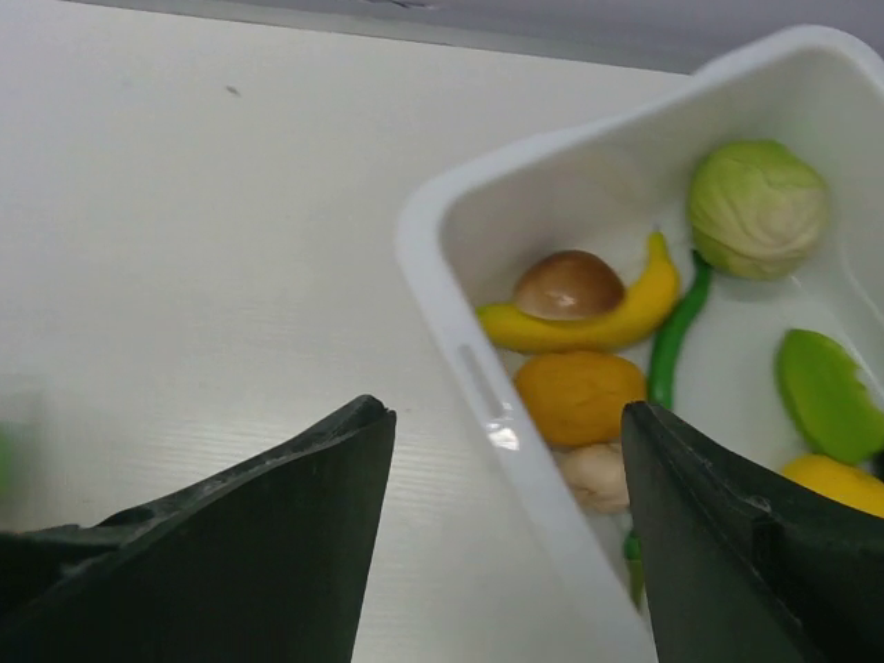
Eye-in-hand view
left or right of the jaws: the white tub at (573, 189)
right

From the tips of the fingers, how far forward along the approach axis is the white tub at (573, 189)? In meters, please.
0.221

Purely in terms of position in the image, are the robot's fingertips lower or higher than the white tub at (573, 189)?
lower

